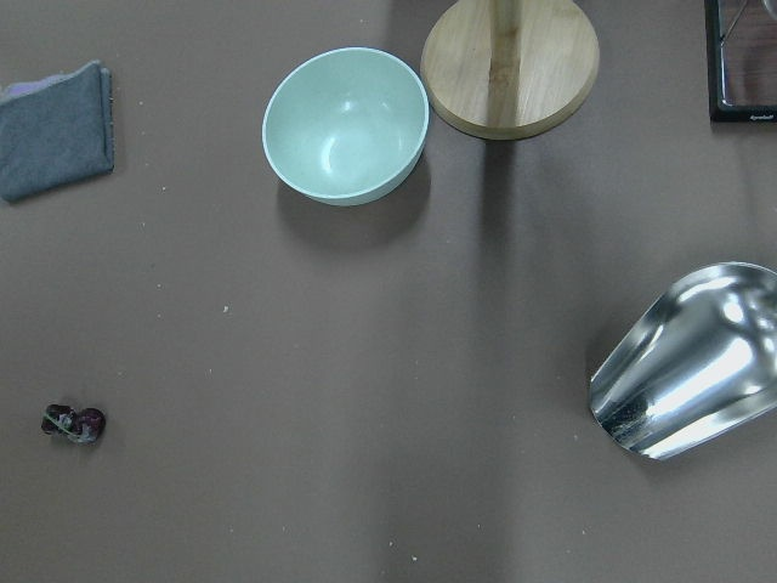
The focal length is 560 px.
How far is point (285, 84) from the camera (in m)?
0.461
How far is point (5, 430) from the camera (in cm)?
48.6
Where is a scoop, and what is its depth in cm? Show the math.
Location: (699, 363)
Opposite edges: (661, 295), (727, 432)
Apparent span = √((727 - 661)² + (432 - 295)²) = 152 px
Real span ≈ 9.7 cm
Depth = focal length × real span / apparent span = 560 × 9.7 / 152 = 35.7 cm
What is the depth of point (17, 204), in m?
0.551
